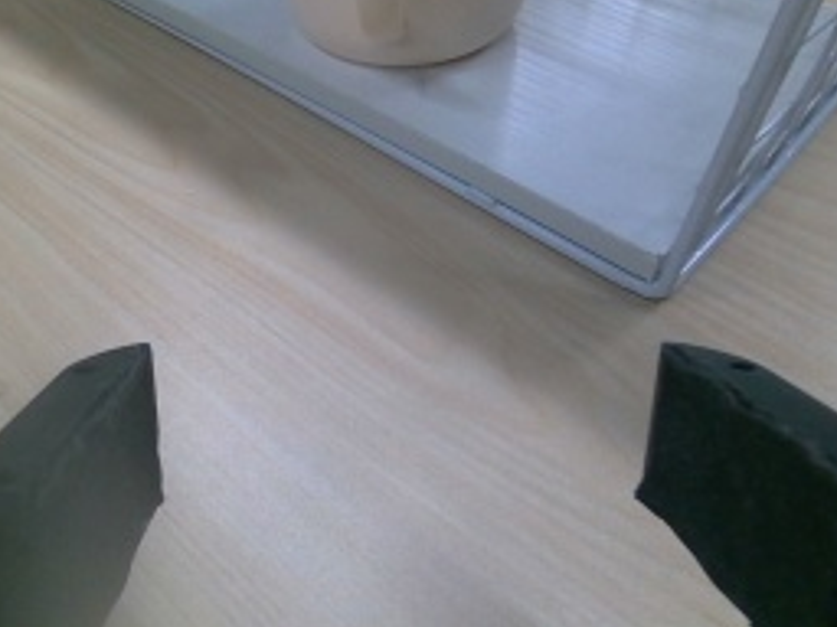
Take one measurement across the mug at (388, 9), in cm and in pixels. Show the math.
Real size: about 7.4 cm
Opposite edges: (295, 9), (518, 9)
Size in pixels = 518 - 295 = 223 px
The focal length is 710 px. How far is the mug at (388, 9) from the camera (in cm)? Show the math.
Depth = focal length * real size / size in pixels = 710 * 7.4 / 223 = 23.6 cm
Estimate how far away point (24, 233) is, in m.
0.22
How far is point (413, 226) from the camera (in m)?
0.21
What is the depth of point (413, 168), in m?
0.23
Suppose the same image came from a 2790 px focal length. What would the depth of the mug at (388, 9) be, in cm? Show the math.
Depth = focal length * real size / size in pixels = 2790 * 7.4 / 223 = 92.6 cm
